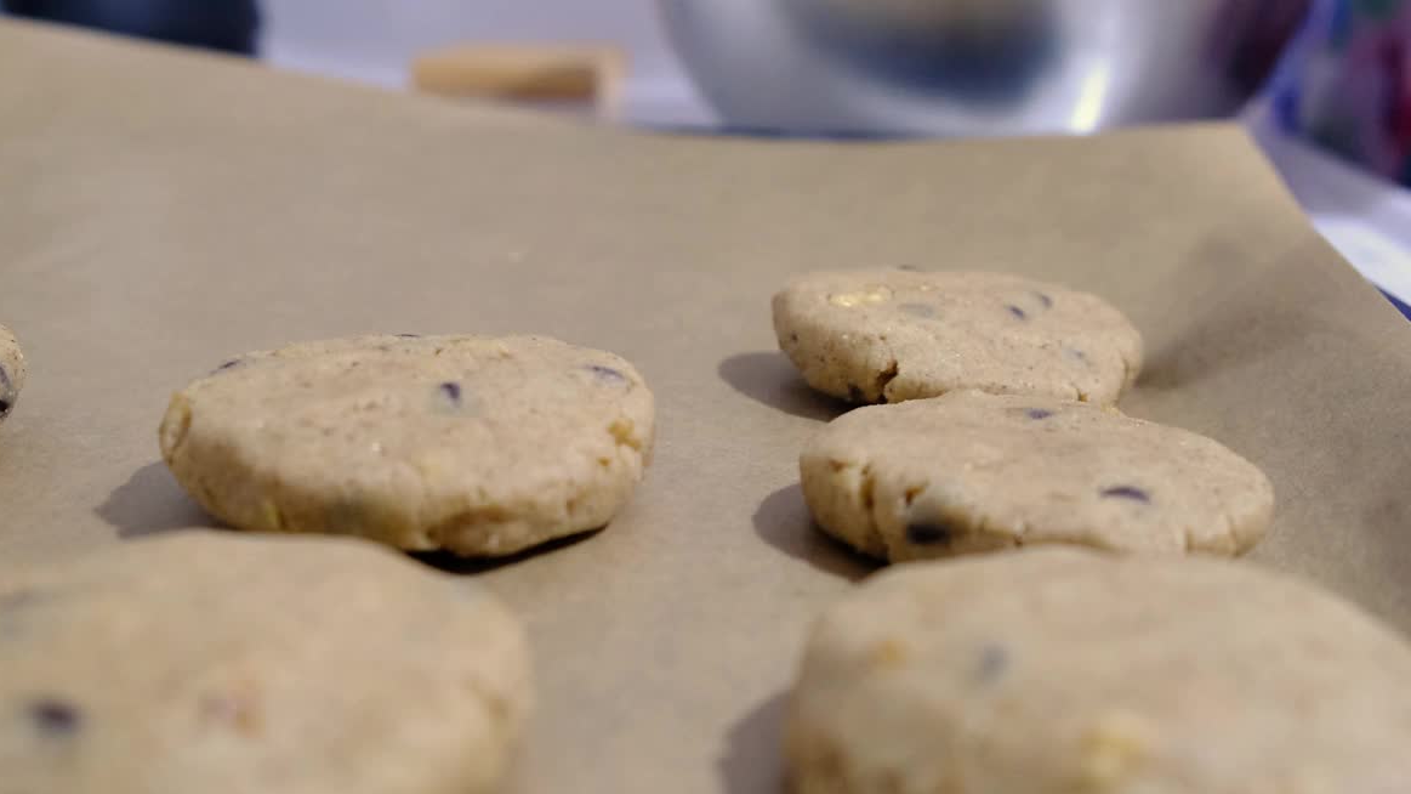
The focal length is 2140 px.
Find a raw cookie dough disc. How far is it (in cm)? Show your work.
Pixel: (416, 438)
Edges: (159, 438), (649, 438)
Size in pixels = 649 − 159 = 490 px
Real size ≈ 6.4 cm
Depth = focal length × real size / size in pixels = 2140 × 6.4 / 490 = 28.0 cm
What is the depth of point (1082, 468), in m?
0.280
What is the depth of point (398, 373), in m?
0.293
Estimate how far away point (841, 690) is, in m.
0.230
